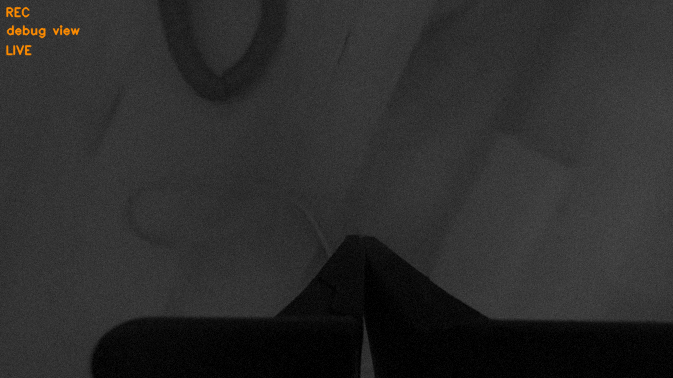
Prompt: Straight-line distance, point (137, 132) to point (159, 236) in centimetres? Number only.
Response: 4.2

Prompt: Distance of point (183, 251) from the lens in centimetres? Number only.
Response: 13.7

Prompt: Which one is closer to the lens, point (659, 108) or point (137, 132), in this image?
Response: point (137, 132)

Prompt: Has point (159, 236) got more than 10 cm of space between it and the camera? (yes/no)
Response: Yes.

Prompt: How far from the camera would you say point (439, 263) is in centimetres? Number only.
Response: 15.4

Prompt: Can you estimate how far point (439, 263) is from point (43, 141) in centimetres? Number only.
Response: 16.7

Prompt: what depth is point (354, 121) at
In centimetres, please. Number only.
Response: 14.2

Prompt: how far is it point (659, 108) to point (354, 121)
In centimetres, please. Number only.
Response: 15.1

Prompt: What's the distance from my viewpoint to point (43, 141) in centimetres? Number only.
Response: 12.6

